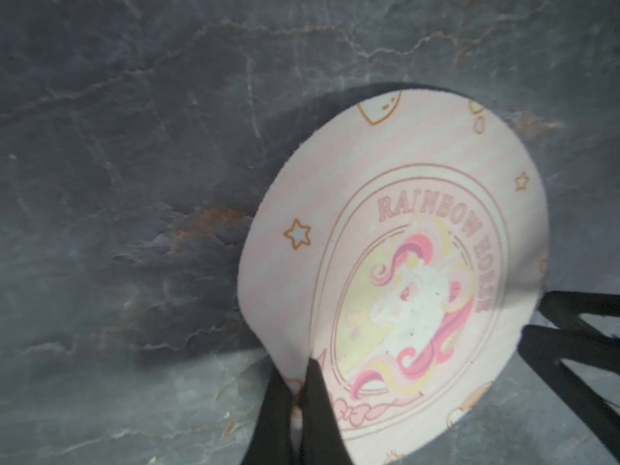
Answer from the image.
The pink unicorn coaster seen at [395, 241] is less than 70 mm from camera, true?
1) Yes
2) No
2) No
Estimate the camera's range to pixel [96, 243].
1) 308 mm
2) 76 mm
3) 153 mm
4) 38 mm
2) 76 mm
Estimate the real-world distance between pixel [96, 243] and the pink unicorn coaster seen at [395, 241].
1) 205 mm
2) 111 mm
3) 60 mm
2) 111 mm
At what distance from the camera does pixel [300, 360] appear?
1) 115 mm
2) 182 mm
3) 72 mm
1) 115 mm
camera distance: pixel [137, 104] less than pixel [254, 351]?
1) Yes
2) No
1) Yes
